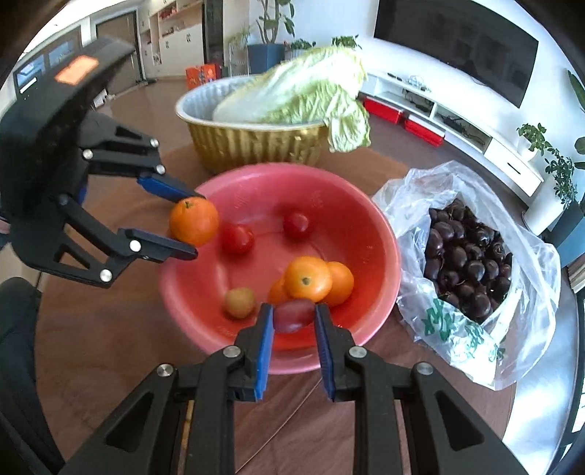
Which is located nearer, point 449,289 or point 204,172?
point 449,289

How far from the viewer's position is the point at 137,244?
116 millimetres

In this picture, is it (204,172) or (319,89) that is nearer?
(319,89)

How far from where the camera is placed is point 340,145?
0.745ft

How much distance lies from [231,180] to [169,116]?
7.068 feet

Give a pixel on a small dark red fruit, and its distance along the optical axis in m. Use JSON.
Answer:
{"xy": [293, 315], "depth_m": 0.117}

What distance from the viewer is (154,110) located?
1738 mm

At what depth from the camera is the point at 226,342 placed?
0.414ft

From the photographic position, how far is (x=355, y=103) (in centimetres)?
19.1

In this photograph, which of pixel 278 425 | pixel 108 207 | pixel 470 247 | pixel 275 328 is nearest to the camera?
pixel 275 328

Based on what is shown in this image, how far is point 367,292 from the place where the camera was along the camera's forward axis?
165mm

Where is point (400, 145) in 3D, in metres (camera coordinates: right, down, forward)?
(0.775, -0.779, 1.355)

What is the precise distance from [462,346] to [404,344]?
5.9cm

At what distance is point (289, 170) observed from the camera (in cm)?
22.0

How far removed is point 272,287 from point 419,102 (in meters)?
2.12

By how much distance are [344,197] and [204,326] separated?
0.17 metres

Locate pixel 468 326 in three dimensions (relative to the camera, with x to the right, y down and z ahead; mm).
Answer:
(149, 62, 140)

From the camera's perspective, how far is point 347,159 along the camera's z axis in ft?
1.12

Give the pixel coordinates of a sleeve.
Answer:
[11, 329]
